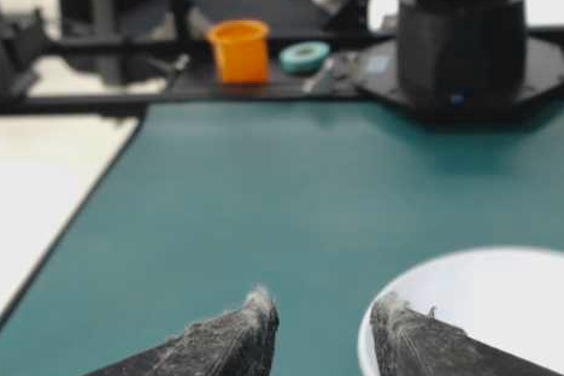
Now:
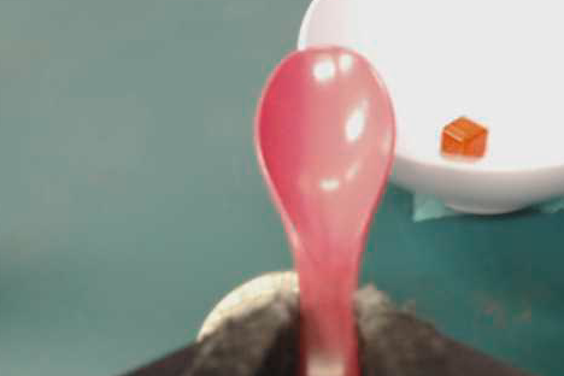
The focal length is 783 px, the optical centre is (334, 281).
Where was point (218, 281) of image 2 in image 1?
out of view
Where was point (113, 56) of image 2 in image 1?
[216, 302]
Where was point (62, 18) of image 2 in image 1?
[180, 265]
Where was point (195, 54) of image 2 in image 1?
[282, 310]
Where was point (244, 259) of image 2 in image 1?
out of view
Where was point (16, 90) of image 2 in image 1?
[133, 321]
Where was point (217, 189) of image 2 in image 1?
out of view
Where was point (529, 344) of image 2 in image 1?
out of view
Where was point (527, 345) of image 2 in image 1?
out of view
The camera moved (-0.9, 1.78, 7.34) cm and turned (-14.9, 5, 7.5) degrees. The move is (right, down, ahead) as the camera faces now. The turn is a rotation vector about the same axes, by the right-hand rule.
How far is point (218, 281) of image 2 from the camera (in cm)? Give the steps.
Match in image 1: out of view, so can't triangulate
Depth by eye ≈ 33.5 cm
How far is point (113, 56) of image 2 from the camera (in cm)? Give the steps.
Match in image 1: (216, 302)
Lens distortion: small
With the camera's turn undone = (216, 302) rotated by (14.9, -5, -7.5) degrees = (131, 115)
Disparity in y = 115 − 56 = 59 px
Pixels from centre = 115 − 281 = -166 px
Depth = (focal length × move down − pixels from centre × move ahead) / disparity = (783 × 1.78 − (-166) × 7.34) / 59 = (1393.74 − (-1218.44)) / 59 = 2612.18 / 59 = 44.3 cm
